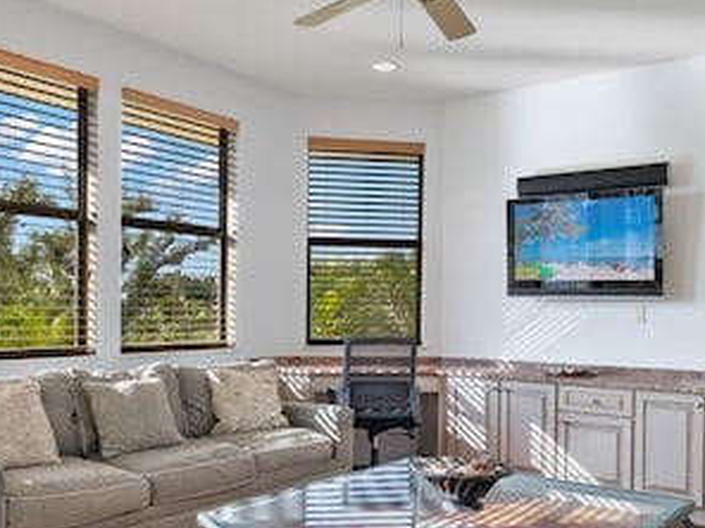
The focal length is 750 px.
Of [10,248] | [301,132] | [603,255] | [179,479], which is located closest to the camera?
[179,479]

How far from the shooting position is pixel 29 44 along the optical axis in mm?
4031

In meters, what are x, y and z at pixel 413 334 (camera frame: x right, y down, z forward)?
(0.47, 0.54, 5.69)

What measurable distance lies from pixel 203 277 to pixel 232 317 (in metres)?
0.34

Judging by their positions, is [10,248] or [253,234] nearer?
[10,248]

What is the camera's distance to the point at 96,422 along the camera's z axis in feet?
11.9

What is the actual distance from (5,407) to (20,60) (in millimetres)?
1806

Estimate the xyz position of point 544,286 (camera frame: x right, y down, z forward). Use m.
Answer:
(1.30, 0.16, 5.01)

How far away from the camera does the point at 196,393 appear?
4.25 meters

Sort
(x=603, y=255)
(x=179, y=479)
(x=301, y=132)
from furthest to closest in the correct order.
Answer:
(x=301, y=132), (x=603, y=255), (x=179, y=479)

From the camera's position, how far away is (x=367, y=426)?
15.0ft

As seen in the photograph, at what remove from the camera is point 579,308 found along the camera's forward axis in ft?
16.3

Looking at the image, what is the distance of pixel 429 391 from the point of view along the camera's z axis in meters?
5.18

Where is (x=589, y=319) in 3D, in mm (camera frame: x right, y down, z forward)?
(1594, 381, 4937)

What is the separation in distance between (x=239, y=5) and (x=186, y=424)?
88.4 inches

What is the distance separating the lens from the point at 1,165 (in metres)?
3.95

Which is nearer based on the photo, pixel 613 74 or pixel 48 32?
pixel 48 32

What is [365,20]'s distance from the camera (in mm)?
4070

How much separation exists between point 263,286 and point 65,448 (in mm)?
2046

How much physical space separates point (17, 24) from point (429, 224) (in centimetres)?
303

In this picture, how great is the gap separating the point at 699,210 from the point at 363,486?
9.42ft

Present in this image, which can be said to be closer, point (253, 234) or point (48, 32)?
point (48, 32)

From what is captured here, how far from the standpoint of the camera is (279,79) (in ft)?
17.4
